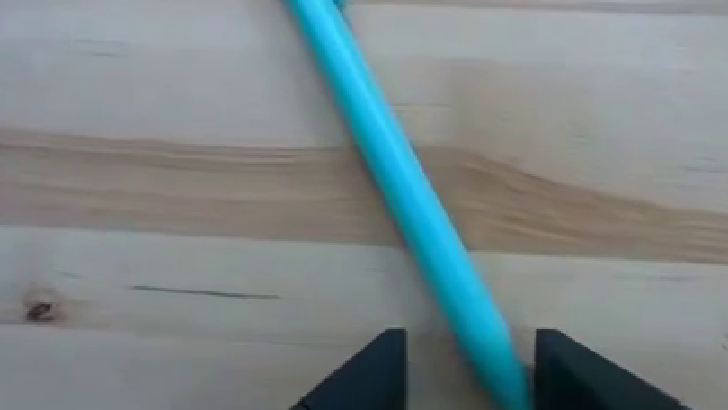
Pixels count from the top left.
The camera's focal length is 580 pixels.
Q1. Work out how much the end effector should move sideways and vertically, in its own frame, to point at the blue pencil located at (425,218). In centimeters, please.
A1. Left: 1.0 centimeters, then up: 2.4 centimeters

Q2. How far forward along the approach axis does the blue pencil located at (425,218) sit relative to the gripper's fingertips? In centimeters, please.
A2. 1.1 centimeters

